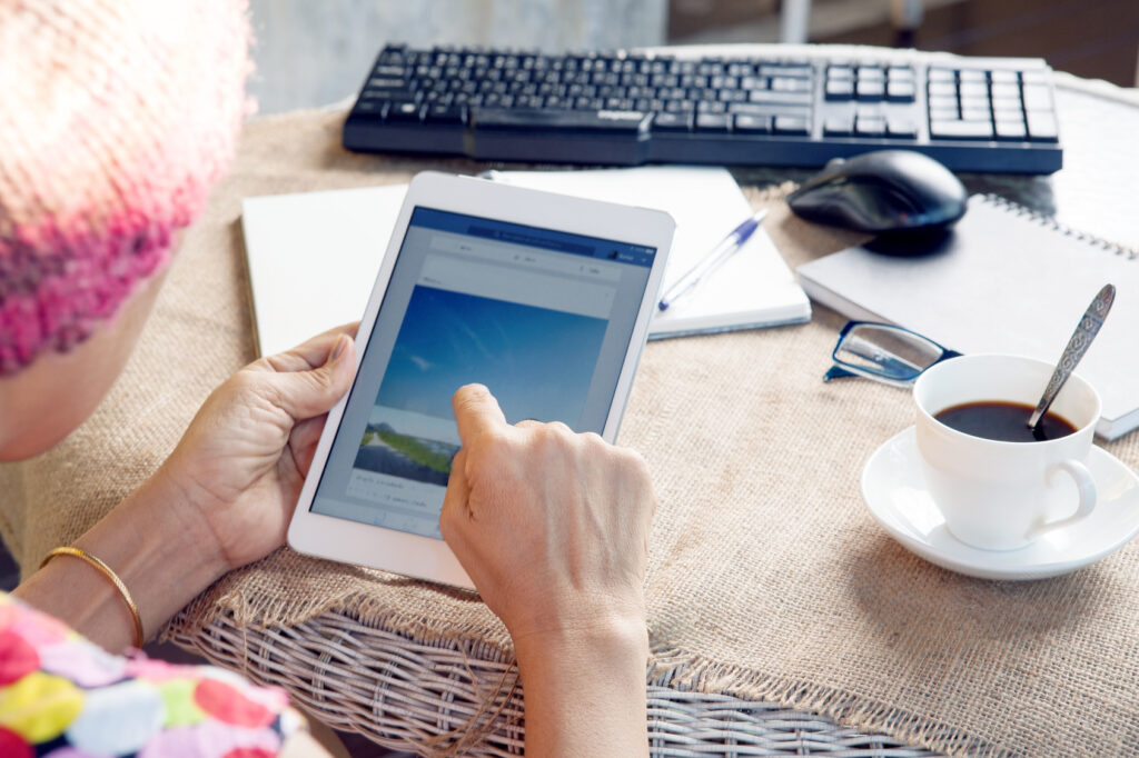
What is the real-world size of the black computer keyboard at (703, 108) at its longest (mm)?
Answer:
396 millimeters
What's the tablet at (486, 330)'s width (mm)?
Answer:
122 millimeters
the white coffee cup at (1004, 469), width
In mm, please.
Answer:
77 millimeters
Any idea how far the paper notebook page at (693, 241) is from the black computer keyboard at (703, 108) (mm)?
Answer:
123 millimeters
How far into the scene is the tablet at (486, 330), counting from the camera (mm)?
Answer:
695 millimeters
